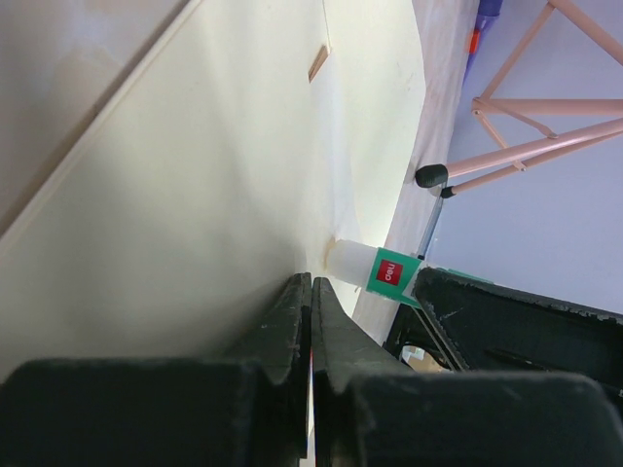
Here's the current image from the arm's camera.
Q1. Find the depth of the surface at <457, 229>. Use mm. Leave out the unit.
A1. 841

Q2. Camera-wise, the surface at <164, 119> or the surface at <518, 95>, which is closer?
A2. surface at <164, 119>

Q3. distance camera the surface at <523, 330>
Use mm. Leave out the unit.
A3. 150

